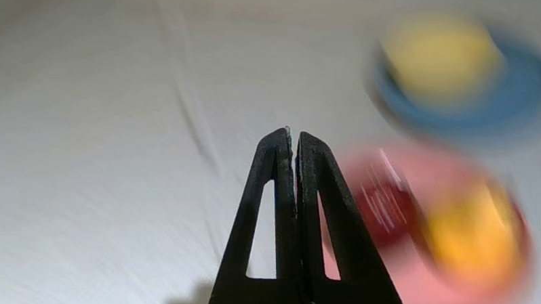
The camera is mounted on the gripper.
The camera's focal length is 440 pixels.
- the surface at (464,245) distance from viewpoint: 34.9 centimetres
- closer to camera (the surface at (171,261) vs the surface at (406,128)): the surface at (171,261)
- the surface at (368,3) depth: 64.8 centimetres
